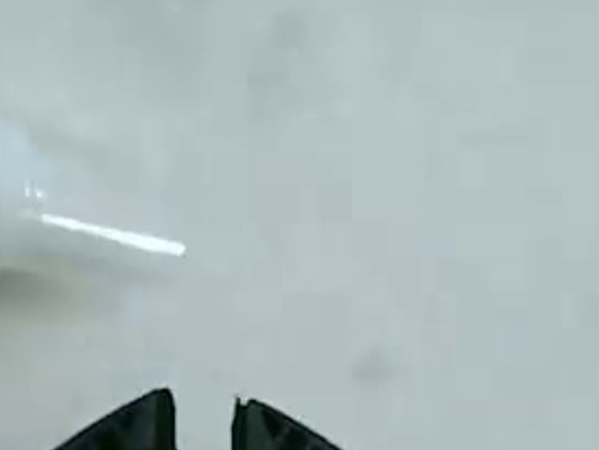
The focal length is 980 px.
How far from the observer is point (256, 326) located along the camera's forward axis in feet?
0.663

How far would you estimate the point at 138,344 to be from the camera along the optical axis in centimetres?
19.2

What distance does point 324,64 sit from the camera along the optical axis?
0.655 ft

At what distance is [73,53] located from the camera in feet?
0.589

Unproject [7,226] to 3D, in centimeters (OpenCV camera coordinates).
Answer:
(-4.7, 0.0, 16.0)

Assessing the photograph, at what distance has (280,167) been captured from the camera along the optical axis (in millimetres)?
199

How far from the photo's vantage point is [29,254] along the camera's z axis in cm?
16.6

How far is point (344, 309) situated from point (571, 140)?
6.5 cm

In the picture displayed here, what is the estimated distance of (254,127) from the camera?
0.196 meters

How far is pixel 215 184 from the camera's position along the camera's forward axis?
19.4cm

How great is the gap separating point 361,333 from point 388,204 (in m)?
0.028

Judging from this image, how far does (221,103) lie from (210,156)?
0.033 ft

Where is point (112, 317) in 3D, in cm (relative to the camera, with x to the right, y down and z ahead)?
(-3.6, 1.8, 18.9)

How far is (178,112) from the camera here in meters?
0.189

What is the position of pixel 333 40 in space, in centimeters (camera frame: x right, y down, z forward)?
(0.7, -3.6, 19.9)
